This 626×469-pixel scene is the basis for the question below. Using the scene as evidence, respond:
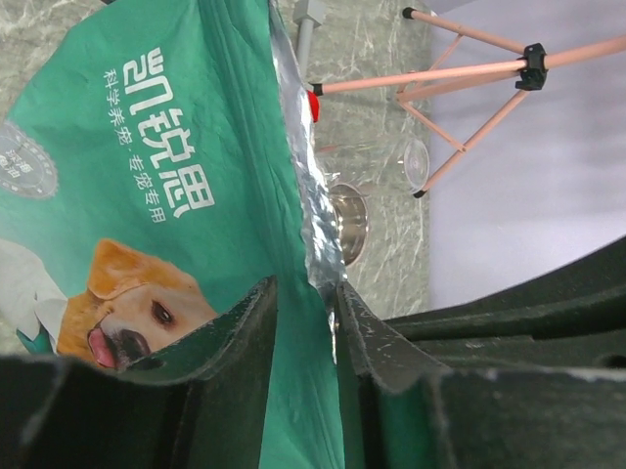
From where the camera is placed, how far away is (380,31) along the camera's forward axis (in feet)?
2.52

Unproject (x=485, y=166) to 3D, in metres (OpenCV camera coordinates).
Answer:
(0.353, -0.138, 0.852)

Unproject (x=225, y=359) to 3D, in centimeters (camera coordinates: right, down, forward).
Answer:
(-1.6, 2.3, 7.8)

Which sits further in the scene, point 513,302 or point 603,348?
point 513,302

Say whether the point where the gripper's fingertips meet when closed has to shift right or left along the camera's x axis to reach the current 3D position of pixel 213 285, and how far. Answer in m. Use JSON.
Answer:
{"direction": "left", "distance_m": 0.039}

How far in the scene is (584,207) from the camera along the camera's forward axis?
72.6 centimetres

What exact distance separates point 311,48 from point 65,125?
1.789ft

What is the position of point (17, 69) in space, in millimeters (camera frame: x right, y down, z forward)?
(-270, -150, 389)

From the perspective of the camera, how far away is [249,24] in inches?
5.00

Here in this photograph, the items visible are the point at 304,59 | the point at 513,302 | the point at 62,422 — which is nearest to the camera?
the point at 62,422

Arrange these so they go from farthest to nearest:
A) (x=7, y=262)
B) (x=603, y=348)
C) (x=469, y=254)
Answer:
(x=469, y=254) → (x=7, y=262) → (x=603, y=348)

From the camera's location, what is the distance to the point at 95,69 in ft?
0.52

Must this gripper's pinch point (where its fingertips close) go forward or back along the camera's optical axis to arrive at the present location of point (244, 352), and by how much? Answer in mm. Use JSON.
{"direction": "back", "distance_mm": 64}

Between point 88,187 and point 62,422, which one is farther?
point 88,187

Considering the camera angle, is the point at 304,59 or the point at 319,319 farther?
the point at 304,59

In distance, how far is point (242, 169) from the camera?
14.9 centimetres

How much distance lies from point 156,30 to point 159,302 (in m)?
0.12

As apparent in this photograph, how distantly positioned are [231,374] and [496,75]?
0.64 meters

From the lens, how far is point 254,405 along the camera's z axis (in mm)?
98

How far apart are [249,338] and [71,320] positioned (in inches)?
7.34

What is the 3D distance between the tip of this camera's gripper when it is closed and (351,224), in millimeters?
525

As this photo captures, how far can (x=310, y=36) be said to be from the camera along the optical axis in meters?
0.61

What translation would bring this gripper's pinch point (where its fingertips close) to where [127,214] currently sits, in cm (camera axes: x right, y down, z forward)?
(-7.6, -2.7, 3.1)

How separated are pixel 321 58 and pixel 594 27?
1.585ft

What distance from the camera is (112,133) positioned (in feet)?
0.53

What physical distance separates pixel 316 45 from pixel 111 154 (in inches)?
22.08

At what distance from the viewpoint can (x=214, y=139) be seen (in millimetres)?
150
